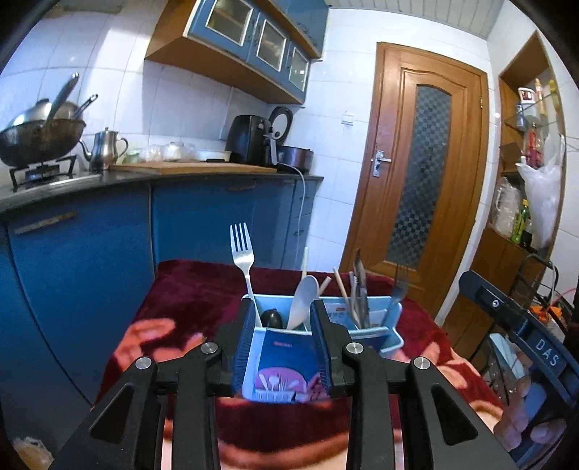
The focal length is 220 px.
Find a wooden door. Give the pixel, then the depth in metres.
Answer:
(419,173), 1.195 metres

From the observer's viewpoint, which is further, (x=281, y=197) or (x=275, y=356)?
(x=281, y=197)

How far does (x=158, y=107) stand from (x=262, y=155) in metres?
0.62

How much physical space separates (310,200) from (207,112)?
885mm

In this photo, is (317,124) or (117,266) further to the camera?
(317,124)

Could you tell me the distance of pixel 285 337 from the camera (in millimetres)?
176

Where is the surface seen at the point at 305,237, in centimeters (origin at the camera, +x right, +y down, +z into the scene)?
(15.5, -7.4, 163.9)

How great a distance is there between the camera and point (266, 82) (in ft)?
3.33

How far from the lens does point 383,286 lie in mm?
519

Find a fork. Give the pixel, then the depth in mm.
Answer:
[243, 260], 250 mm

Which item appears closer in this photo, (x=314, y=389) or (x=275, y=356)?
(x=275, y=356)

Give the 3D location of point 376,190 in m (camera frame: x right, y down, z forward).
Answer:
(0.601, -0.374, 1.346)

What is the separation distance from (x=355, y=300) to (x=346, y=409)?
138mm

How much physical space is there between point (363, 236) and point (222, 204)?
3.458 feet

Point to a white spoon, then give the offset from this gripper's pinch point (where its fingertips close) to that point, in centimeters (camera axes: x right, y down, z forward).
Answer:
[303, 300], offset (2.0, 2.1, 9.9)

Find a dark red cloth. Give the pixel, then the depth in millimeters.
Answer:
(188, 289), 390 millimeters

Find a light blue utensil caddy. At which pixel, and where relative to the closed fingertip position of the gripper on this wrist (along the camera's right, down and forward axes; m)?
[392,312], offset (0.141, 0.051, 0.128)

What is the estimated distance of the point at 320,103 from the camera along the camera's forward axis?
1.35 meters

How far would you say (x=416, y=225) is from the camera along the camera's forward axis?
4.260 feet

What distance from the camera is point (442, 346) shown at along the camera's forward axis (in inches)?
12.76

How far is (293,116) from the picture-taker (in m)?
1.46

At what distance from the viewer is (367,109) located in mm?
1223
